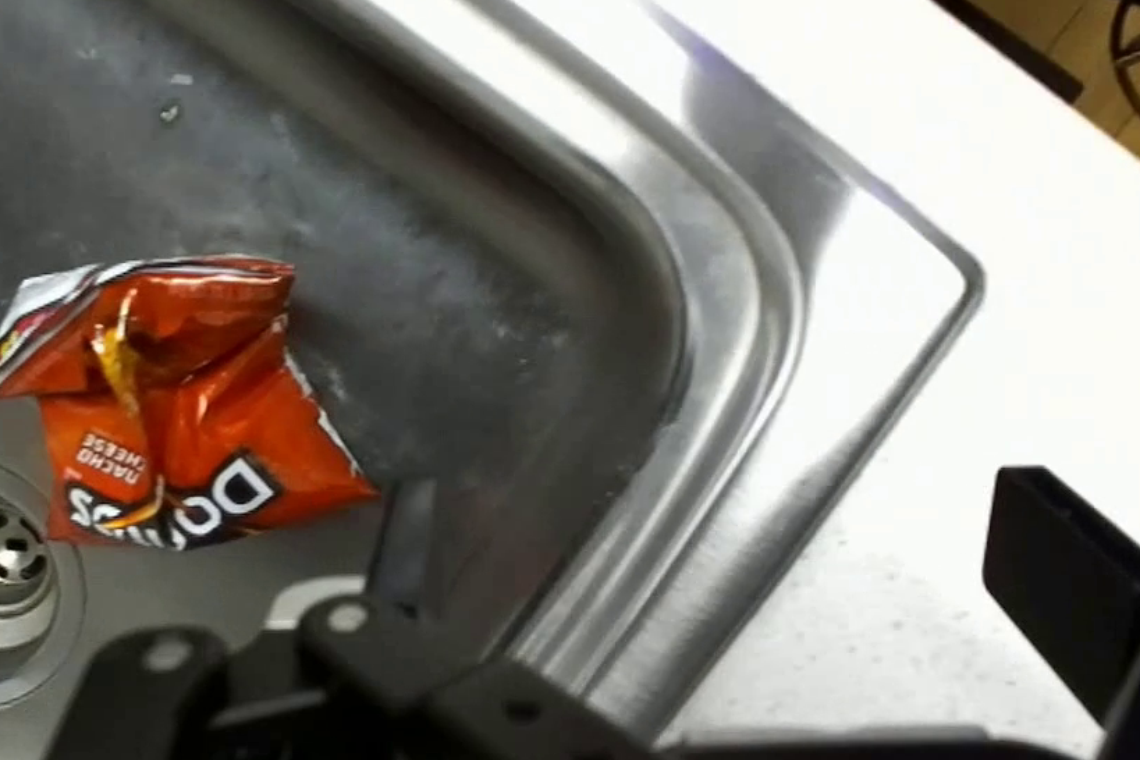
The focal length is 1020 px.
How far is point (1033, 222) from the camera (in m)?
0.262
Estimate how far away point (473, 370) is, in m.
0.395
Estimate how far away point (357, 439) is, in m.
0.406
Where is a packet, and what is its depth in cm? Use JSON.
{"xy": [196, 451], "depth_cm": 36.0}
